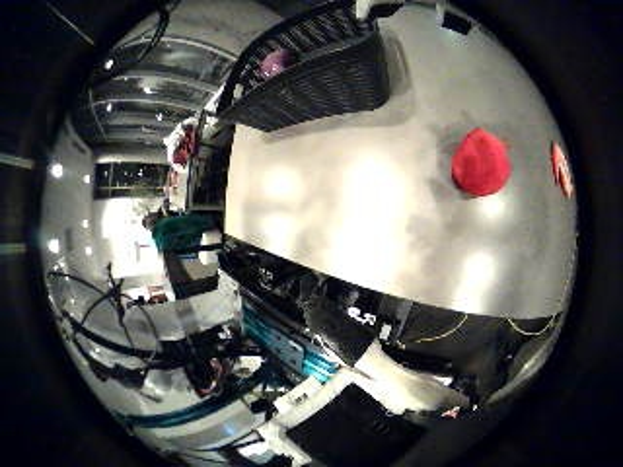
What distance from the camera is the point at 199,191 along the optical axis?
208.8 cm

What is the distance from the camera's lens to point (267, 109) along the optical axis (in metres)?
0.223

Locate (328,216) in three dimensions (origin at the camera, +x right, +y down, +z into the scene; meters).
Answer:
(0.033, -0.024, 0.260)

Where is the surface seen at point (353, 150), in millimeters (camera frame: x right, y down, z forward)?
(74, -135, 223)

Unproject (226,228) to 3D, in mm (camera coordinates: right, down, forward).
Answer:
(-301, -6, 490)

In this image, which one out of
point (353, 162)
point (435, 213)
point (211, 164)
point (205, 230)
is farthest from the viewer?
point (211, 164)

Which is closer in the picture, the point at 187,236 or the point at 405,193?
the point at 405,193

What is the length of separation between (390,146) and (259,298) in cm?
39.0

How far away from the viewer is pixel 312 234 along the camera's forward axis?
28.1 cm

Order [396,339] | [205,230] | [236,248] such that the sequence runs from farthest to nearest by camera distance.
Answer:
1. [205,230]
2. [236,248]
3. [396,339]

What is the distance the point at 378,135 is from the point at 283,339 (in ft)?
1.394

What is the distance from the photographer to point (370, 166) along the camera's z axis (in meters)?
0.210

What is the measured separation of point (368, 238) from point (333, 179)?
11.7 centimetres

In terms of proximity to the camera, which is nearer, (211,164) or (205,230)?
(205,230)

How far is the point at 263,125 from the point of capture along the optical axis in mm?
292

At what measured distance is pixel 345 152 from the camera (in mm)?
231

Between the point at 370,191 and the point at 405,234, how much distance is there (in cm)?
8.4

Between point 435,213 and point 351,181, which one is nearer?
point 435,213

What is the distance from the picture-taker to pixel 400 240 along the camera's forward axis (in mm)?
194

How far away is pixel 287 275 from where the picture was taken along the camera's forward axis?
0.388 metres

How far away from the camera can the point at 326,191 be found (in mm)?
259

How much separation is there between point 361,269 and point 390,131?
231 mm

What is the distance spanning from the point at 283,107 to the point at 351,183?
19.0cm
